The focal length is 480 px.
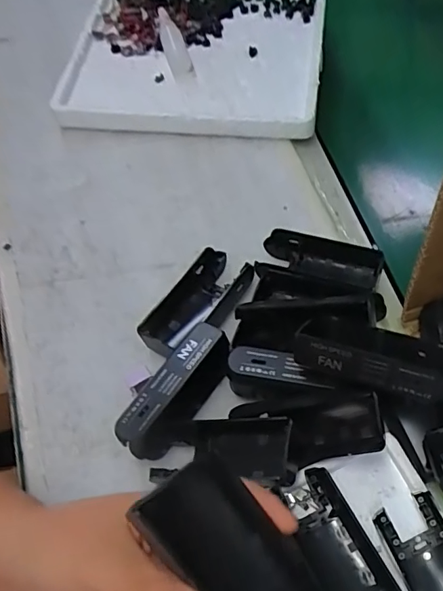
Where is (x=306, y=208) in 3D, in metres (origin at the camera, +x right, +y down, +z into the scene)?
(0.094, -0.079, 0.516)

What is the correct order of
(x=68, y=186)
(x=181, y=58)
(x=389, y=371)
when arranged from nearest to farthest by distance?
(x=389, y=371) < (x=68, y=186) < (x=181, y=58)

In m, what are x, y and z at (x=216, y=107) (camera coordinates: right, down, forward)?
(0.008, -0.184, 0.592)

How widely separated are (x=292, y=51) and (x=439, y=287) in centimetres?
37.6

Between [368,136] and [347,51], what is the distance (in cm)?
26.2

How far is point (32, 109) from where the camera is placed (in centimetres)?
64.7

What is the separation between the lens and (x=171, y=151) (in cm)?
57.2

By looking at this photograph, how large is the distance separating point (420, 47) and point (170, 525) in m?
1.304

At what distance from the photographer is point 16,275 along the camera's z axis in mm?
514

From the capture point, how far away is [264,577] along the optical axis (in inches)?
8.31

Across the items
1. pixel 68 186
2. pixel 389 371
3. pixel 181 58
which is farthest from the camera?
pixel 181 58

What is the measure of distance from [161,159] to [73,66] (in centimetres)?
16.7

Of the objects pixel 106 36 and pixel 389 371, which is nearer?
pixel 389 371

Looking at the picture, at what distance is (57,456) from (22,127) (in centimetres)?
38.6

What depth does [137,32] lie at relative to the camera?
2.234 feet

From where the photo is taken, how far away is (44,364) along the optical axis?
438 mm

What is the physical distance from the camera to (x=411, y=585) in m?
0.258

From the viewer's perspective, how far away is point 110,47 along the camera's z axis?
683 mm

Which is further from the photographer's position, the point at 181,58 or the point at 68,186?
the point at 181,58

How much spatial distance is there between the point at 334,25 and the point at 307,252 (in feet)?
3.434

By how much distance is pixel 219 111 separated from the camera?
583 mm

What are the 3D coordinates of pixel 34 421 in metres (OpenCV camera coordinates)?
(-0.141, 0.107, 0.410)
